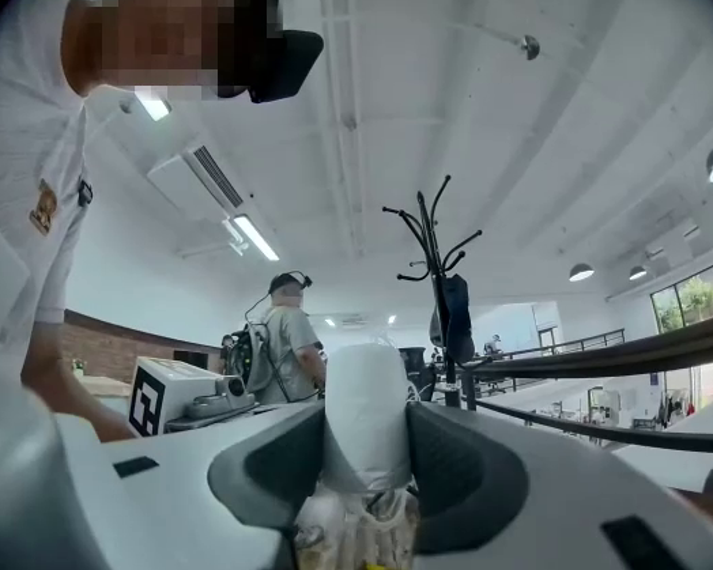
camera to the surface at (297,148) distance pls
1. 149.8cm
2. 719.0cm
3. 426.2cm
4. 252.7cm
4
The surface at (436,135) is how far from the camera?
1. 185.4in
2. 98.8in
2
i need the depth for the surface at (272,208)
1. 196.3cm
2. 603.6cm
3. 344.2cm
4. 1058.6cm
3
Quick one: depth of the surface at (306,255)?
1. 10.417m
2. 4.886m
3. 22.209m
2
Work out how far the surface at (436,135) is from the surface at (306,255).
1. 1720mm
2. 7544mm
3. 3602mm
3
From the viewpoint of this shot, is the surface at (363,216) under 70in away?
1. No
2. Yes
1
